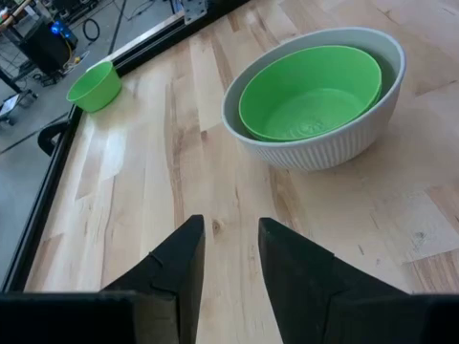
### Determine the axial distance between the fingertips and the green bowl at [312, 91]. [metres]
0.231 metres.

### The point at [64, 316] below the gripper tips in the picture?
Yes.

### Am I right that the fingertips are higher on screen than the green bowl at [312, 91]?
No.

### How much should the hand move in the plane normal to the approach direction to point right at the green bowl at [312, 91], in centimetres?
10.1 centimetres right, then 3.0 centimetres up.

